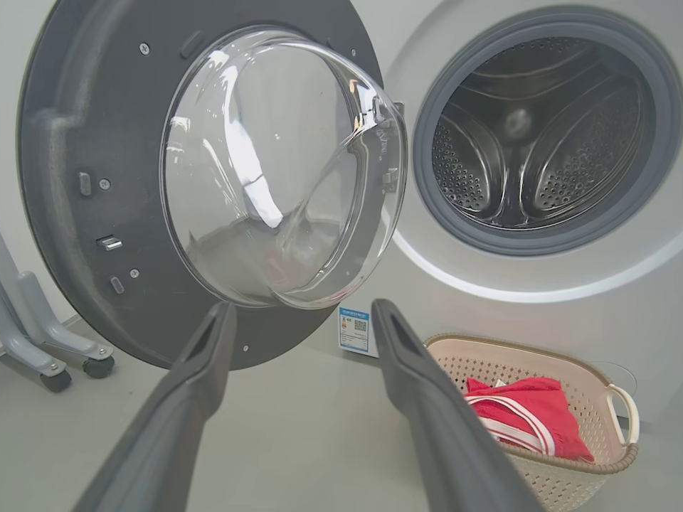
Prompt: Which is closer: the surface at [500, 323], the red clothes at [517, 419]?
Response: The red clothes at [517, 419].

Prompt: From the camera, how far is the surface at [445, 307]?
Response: 25.9 inches.

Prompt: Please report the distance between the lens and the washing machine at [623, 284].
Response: 21.8 inches.

